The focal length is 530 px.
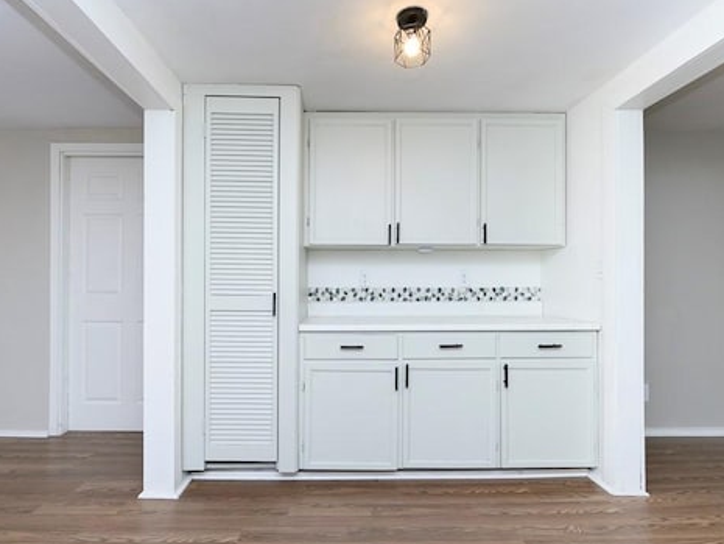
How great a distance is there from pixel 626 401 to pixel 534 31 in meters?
1.86

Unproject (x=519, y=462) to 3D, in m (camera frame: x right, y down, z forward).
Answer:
(0.86, 1.05, 2.92)

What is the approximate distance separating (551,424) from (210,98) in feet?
8.36

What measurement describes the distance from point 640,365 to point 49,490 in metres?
3.14

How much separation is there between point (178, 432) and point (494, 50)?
242 cm

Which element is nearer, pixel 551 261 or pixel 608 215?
pixel 608 215

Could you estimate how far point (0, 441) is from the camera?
3438 millimetres

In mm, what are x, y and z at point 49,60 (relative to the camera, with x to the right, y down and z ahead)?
(-1524, -1030, 2512)

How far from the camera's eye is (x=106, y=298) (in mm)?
3690

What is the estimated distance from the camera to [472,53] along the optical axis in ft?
7.97

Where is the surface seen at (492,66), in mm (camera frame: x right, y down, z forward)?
(627, -989, 2574)

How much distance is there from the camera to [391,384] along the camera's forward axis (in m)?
2.87

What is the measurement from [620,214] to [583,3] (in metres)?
1.13

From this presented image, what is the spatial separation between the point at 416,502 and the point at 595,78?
2.32 m

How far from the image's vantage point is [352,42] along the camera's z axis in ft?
7.53

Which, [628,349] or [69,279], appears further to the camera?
[69,279]

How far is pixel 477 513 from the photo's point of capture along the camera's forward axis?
8.18 ft

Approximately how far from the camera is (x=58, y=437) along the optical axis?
353cm

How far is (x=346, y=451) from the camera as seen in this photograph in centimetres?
286

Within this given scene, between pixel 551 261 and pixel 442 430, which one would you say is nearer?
pixel 442 430

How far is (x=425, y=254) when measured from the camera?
3578mm
